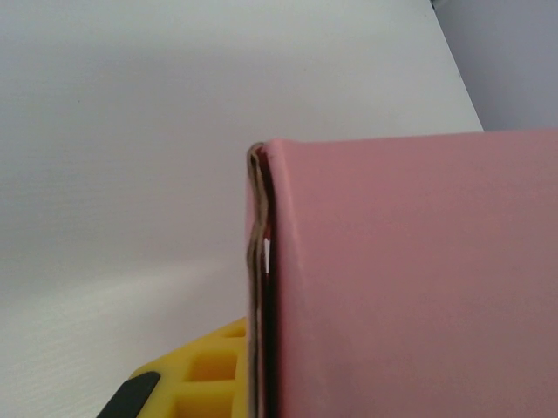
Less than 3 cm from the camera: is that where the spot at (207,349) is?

no

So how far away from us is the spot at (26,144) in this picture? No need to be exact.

about 19 cm

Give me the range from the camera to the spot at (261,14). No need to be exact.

about 33 cm

